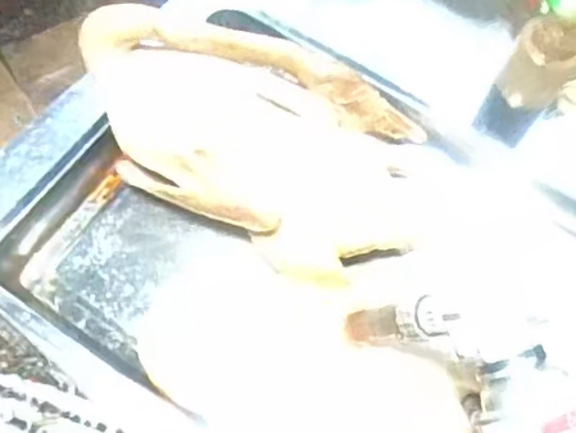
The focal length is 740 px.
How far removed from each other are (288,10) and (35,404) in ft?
3.14

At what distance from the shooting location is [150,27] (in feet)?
2.19

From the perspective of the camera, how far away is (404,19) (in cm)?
86.5

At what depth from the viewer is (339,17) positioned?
2.837 feet

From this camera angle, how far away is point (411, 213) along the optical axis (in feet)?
2.39

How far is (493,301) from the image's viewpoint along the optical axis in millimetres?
714

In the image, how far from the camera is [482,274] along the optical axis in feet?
2.37

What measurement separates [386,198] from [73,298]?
1.007 feet

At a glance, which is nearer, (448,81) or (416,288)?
(416,288)

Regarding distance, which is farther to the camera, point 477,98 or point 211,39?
point 477,98

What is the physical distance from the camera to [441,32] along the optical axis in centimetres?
85.4

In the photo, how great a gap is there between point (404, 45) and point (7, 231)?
478 mm

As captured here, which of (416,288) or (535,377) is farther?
(416,288)

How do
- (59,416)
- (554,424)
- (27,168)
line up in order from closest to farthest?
(554,424) → (27,168) → (59,416)

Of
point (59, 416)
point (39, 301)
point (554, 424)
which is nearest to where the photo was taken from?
point (554, 424)

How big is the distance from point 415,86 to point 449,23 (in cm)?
9.3

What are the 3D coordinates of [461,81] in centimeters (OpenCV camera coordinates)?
(19.1, -14.9, 82.5)

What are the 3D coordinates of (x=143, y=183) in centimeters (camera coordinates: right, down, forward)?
(-13.4, -3.1, 68.4)

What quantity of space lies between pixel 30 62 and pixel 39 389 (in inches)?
30.39

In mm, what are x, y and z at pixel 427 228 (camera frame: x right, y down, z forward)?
(137, 11, 729)

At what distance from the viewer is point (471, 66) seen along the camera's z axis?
2.734ft

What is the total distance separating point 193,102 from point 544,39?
314 millimetres

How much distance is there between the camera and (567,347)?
2.238ft
